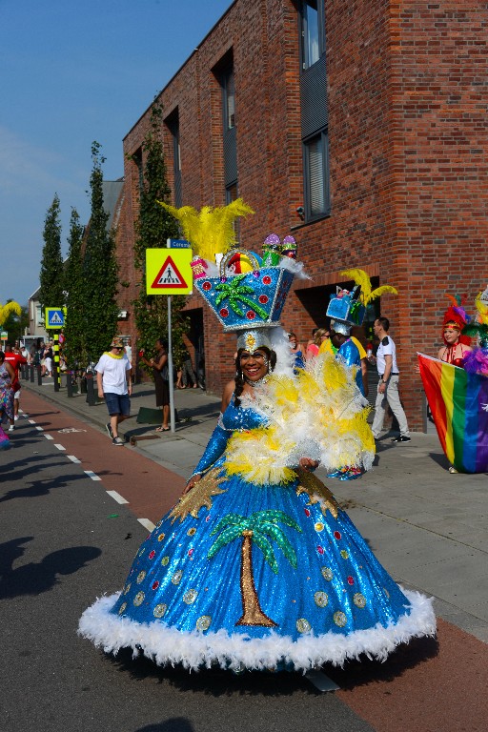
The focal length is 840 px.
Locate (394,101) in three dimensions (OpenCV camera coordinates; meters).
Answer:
(2.32, -4.08, 12.95)

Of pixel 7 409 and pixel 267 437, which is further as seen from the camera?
pixel 7 409

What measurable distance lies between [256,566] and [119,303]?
36.6 meters

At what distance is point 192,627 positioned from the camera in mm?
3836

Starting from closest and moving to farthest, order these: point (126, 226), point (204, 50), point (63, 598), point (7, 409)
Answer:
point (63, 598) < point (7, 409) < point (204, 50) < point (126, 226)

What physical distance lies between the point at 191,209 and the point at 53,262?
38.6 meters

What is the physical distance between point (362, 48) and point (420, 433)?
636 centimetres

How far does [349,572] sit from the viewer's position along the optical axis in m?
4.06

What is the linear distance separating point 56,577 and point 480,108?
401 inches

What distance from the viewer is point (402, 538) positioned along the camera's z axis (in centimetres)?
683

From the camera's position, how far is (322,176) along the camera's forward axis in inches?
644

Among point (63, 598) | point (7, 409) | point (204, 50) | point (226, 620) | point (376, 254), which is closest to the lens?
point (226, 620)

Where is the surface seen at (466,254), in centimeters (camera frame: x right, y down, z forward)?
(349, -174, 1317)

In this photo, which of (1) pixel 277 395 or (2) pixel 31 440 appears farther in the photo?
(2) pixel 31 440

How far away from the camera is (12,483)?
36.0 ft

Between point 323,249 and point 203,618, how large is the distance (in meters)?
12.4

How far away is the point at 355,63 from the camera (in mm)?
14078

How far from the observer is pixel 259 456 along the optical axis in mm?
4199

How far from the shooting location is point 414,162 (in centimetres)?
1302

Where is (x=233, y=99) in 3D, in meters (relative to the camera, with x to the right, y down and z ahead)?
(-0.29, -7.02, 22.12)

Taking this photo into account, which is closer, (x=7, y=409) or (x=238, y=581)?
(x=238, y=581)

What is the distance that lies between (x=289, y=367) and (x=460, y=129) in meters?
9.71

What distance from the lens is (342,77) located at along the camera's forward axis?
48.0ft
